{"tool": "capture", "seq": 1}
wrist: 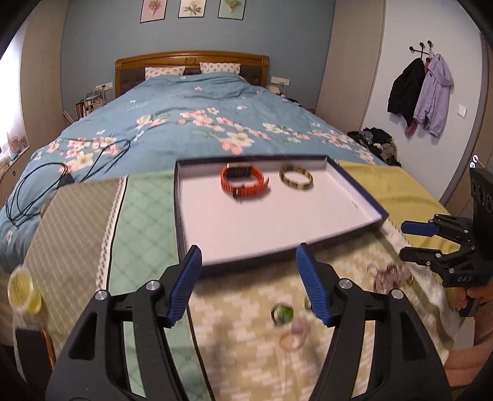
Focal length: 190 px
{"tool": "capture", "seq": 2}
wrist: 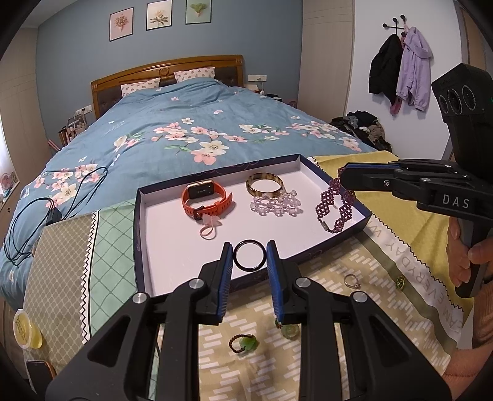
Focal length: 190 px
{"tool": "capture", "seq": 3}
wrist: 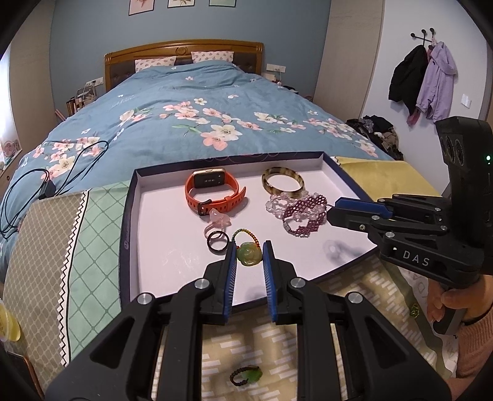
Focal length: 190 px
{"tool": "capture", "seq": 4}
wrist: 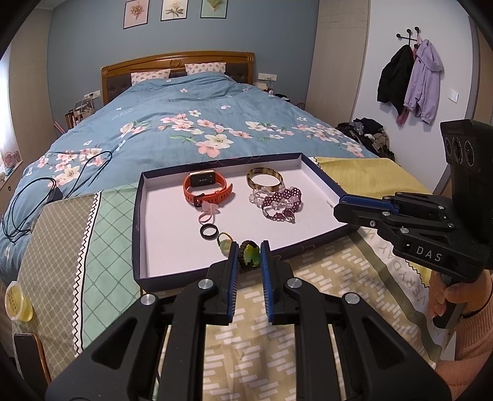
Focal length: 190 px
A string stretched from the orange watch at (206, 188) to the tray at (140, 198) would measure 104 mm.
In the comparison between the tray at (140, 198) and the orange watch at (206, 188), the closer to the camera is the tray.
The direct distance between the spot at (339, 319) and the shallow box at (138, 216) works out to 229 mm.
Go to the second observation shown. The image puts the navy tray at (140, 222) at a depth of 226 mm.
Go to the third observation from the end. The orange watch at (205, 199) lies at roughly 286 mm from the camera.
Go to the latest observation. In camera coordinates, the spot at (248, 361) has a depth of 120 mm.
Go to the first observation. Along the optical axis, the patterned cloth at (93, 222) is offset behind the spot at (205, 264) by 40 mm.
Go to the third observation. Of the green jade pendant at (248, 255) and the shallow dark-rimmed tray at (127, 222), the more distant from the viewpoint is the shallow dark-rimmed tray.
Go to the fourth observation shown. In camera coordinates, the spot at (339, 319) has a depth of 61 mm.
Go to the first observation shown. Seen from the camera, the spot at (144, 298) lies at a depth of 61 mm.
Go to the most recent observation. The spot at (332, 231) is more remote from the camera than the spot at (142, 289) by 51 mm.
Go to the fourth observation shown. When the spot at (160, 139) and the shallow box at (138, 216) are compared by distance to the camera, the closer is the shallow box at (138, 216).
